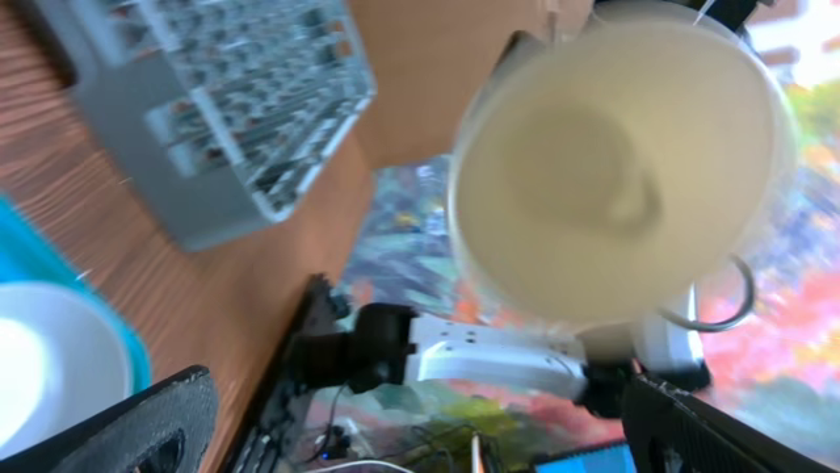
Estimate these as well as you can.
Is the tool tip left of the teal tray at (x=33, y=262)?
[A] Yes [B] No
B
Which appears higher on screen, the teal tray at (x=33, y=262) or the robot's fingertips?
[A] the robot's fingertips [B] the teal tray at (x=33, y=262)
B
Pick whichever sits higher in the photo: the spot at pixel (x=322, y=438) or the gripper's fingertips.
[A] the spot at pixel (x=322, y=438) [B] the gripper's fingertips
B
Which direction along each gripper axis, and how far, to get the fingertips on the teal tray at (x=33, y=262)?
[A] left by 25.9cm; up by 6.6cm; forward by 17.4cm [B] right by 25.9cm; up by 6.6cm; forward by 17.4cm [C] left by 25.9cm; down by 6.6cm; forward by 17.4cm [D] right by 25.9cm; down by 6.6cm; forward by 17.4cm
C
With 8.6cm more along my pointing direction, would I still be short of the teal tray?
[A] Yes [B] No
A
